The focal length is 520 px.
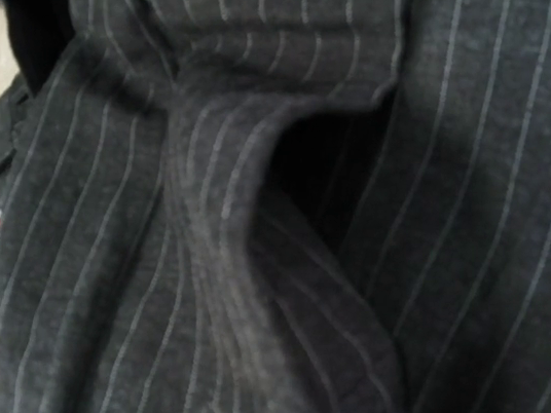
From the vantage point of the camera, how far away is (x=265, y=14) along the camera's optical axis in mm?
133

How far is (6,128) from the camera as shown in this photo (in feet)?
0.719

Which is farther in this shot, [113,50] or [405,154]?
[113,50]

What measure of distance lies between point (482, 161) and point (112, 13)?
0.117 m

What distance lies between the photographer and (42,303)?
0.146m

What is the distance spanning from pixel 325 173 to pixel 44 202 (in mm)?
89

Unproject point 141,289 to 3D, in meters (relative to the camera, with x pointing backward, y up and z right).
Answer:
(-0.146, -0.024, -0.038)

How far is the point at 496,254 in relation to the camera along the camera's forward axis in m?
0.106

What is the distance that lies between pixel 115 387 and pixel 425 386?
0.082 metres

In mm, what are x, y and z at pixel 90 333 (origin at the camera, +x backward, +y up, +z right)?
(-142, -36, -52)

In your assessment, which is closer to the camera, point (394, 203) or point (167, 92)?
point (394, 203)

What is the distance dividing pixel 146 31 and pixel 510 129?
0.108 meters

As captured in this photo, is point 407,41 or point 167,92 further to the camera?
point 167,92

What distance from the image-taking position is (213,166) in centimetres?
11.3

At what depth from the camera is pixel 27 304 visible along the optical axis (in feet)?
0.479

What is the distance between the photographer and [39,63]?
182 millimetres

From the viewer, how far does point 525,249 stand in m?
0.103

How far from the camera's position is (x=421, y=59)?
12.0 centimetres

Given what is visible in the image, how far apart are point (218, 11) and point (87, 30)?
0.056 m

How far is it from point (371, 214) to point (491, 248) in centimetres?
2.9

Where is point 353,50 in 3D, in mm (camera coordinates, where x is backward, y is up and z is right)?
(-128, 39, 20)
